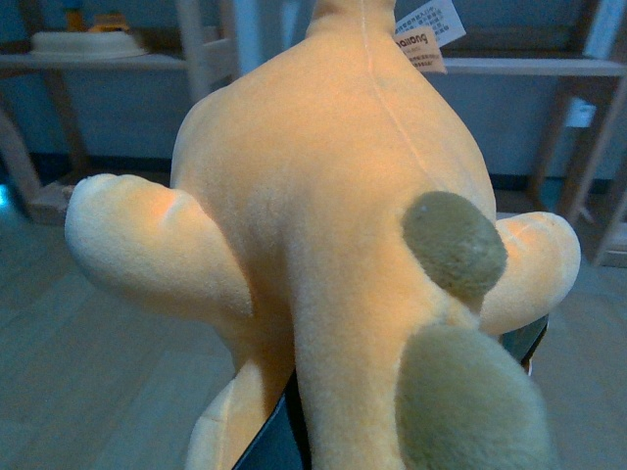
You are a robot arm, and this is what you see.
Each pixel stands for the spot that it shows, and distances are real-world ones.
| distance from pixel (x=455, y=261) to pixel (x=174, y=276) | 2.8 inches. |
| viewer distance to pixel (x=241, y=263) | 4.1 inches. |
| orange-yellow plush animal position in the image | (x=333, y=196) |
